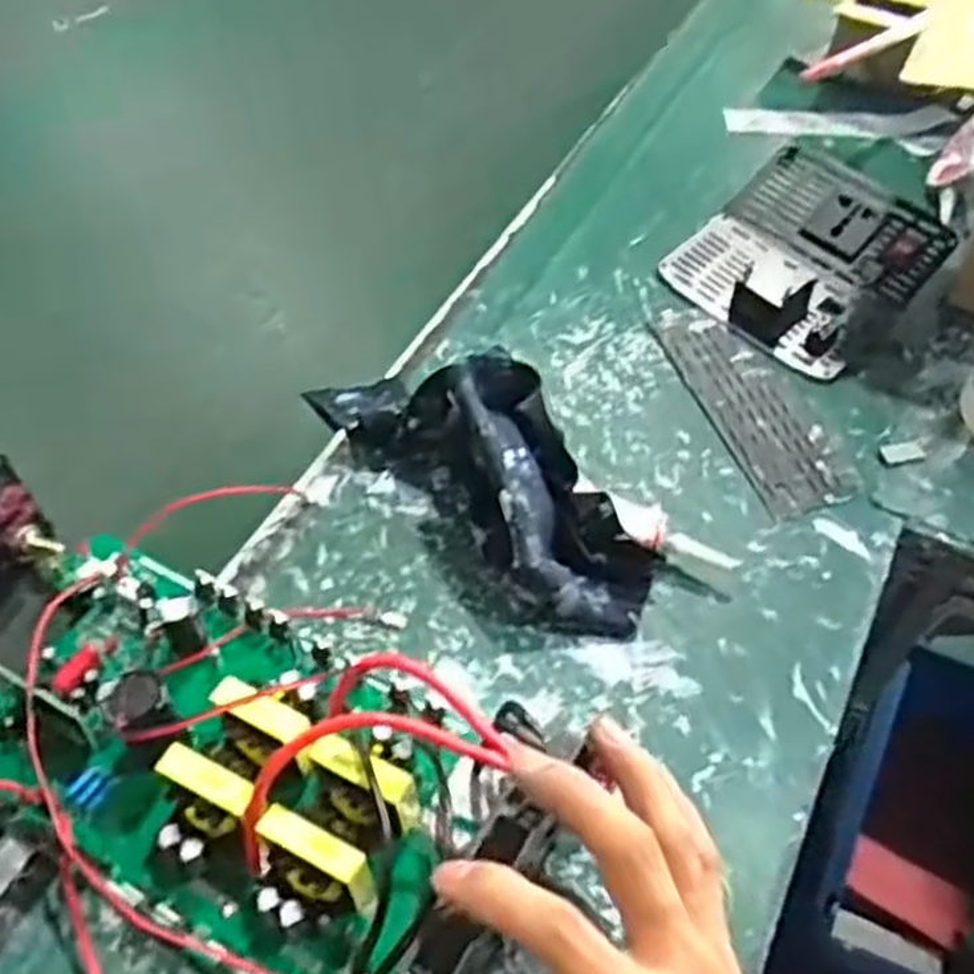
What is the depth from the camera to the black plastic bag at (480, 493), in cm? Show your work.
Edge pixels: (305, 394), (633, 635)
Real size across the view ~ 20.3 cm
Size in pixels = sqrt((633 - 305)**2 + (635 - 394)**2) = 407 px
Focal length ~ 960 px
Distance from the camera = focal length * real size / size in pixels = 960 * 20.3 / 407 = 47.9 cm
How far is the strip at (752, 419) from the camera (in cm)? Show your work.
Edge pixels: (694, 317), (821, 508)
Real size across the view ~ 13.0 cm
Size in pixels = sqrt((821 - 694)**2 + (508 - 317)**2) = 229 px
Distance from the camera = focal length * real size / size in pixels = 960 * 13.0 / 229 = 54.5 cm
